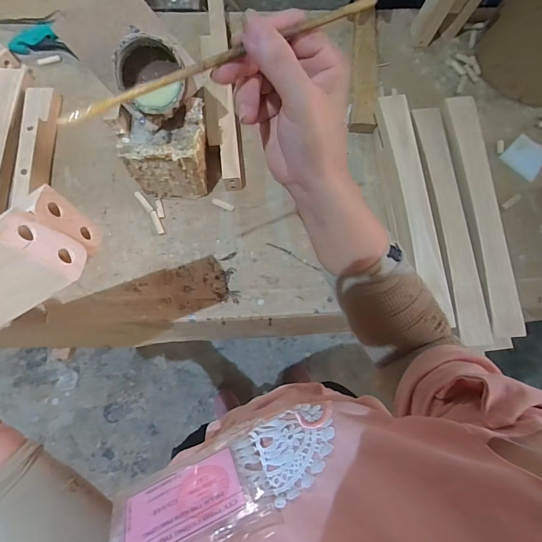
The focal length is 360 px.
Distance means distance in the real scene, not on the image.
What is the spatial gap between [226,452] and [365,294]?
170mm

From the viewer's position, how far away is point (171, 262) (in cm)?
58.9

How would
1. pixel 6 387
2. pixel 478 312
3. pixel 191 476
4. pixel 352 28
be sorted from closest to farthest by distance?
pixel 191 476 → pixel 478 312 → pixel 352 28 → pixel 6 387

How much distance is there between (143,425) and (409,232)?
120.1cm

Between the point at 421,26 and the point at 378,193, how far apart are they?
0.359m

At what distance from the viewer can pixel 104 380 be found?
1.322 meters

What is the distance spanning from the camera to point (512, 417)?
0.738ft

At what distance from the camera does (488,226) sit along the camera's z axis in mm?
529

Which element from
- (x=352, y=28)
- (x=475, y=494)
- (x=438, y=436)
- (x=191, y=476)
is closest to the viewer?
(x=475, y=494)

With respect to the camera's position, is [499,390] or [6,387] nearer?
[499,390]

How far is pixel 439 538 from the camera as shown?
0.175m

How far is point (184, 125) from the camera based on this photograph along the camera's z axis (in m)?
0.502

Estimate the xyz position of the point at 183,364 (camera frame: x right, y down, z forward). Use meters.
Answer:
(-0.328, 0.351, 1.347)

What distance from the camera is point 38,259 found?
0.205m

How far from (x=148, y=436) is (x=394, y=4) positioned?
4.878 ft

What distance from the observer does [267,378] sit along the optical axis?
1.358 meters

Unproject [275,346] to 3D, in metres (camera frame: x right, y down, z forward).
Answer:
(0.017, 0.289, 1.367)

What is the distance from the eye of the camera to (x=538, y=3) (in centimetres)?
56.0

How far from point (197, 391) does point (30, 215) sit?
1.227 m

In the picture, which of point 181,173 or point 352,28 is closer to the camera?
point 181,173

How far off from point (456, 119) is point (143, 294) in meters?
0.570

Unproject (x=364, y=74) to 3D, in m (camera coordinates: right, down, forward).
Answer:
(0.173, -0.364, 0.665)

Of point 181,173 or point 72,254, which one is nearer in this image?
point 72,254
